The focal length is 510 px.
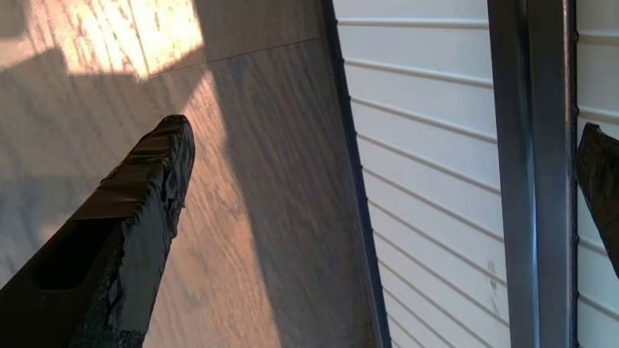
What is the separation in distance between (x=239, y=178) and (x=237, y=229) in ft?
0.135

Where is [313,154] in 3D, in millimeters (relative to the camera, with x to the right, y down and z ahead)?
(4, -16, 414)

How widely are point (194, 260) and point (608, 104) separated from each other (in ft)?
1.067

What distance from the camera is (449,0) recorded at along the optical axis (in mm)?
178

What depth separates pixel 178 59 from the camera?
35.4 cm

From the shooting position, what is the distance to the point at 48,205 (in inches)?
13.58

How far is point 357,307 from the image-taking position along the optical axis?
47.5 centimetres

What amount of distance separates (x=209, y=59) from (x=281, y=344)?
0.822 feet

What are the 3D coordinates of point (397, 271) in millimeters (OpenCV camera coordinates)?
(52, 56, 294)

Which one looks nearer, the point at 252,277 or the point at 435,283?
the point at 435,283

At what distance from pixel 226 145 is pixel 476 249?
22.6 cm

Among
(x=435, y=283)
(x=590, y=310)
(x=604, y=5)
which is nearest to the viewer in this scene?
(x=604, y=5)

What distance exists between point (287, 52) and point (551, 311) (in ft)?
0.895

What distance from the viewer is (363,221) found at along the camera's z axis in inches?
12.52

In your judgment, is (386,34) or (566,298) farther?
(386,34)

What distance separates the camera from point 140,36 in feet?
1.118

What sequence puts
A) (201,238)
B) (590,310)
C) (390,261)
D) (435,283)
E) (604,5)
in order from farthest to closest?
(201,238) > (390,261) > (435,283) > (590,310) > (604,5)

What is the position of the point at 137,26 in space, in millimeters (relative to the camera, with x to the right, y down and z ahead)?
(-111, -96, 338)

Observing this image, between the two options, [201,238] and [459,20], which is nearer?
[459,20]

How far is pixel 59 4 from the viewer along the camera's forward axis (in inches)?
12.49

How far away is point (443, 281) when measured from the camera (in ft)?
0.794

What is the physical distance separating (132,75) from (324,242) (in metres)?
0.205

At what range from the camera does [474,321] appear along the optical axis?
224 millimetres
